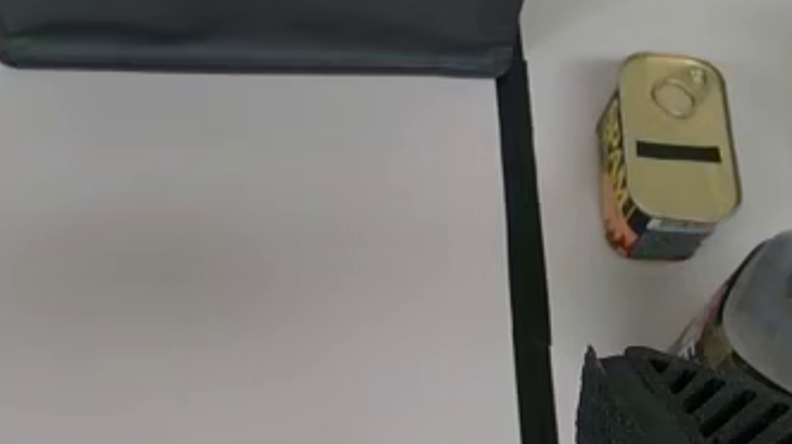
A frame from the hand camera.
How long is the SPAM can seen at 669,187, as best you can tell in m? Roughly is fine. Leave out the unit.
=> 0.11
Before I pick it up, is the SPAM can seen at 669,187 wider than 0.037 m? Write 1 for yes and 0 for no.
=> 1
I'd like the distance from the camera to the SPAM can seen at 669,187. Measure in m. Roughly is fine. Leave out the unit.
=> 0.46
